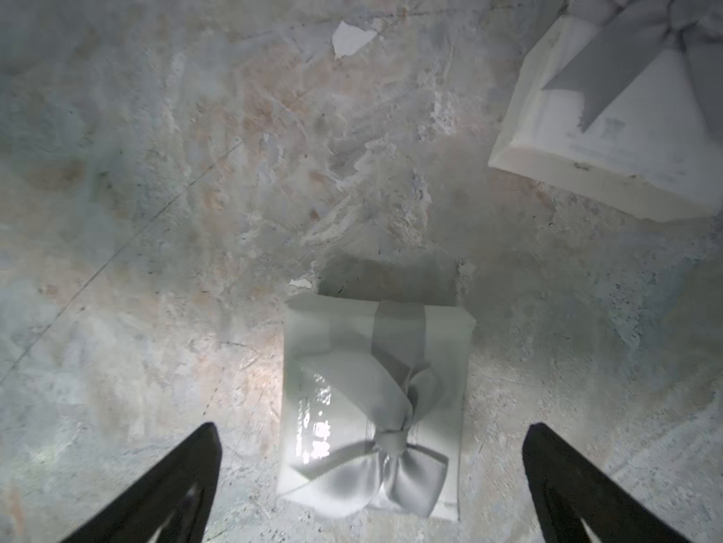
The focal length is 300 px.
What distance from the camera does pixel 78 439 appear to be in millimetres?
176

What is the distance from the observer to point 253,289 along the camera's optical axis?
0.159m

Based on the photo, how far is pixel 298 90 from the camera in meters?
0.151

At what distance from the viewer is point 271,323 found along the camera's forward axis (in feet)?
0.523

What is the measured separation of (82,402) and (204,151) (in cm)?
14.7

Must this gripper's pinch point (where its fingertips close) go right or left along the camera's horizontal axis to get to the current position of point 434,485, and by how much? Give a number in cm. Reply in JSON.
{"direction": "right", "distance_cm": 2.2}

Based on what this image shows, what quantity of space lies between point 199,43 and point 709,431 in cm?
30.3

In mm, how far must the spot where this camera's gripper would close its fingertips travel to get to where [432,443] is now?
27

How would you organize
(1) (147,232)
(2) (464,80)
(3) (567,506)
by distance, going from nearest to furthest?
(3) (567,506) < (2) (464,80) < (1) (147,232)

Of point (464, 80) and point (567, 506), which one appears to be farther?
point (464, 80)

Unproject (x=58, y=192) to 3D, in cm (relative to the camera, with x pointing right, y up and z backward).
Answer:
(-16.4, 4.0, -16.7)

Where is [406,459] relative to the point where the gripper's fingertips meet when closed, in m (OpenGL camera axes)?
(0.013, -0.010, -0.009)

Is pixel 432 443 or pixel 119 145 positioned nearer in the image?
pixel 432 443

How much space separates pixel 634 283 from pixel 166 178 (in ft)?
0.773

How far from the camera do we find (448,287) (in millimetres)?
149

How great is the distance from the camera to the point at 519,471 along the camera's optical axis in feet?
0.494

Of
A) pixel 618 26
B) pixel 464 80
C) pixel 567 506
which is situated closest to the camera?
pixel 567 506

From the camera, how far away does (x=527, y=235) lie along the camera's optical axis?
0.471 ft

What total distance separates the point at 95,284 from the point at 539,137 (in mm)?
223

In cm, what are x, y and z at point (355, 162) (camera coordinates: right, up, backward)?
(-0.3, 5.0, -15.0)

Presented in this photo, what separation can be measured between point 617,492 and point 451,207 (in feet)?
0.360

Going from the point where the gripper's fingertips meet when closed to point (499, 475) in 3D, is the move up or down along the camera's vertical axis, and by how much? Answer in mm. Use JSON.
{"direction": "down", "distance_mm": 45}

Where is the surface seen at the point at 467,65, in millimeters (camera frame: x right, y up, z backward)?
(50, 90, -142)

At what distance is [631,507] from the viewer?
6.3cm

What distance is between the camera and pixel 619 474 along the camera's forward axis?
5.72 inches

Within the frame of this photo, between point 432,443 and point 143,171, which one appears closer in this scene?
point 432,443

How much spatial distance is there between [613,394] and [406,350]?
0.112 meters
